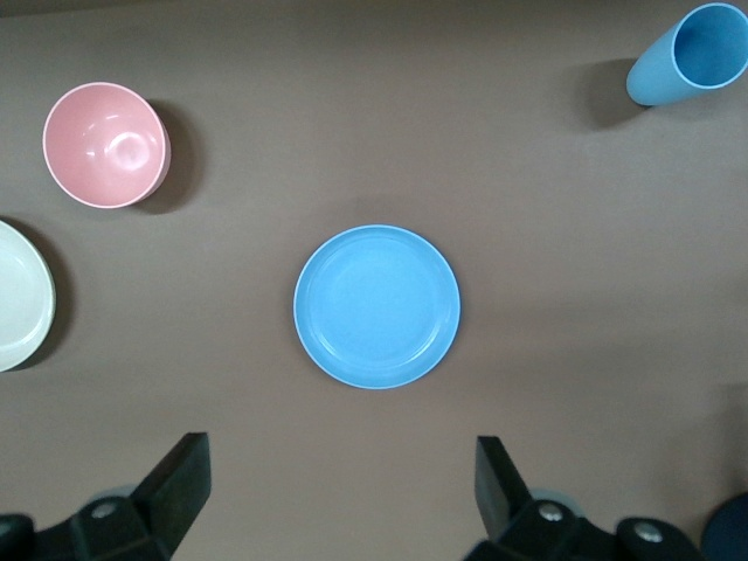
(1) Does the blue plate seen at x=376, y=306 lie closer than 100 centimeters to the tips of the claw? Yes or no?
Solution: Yes.
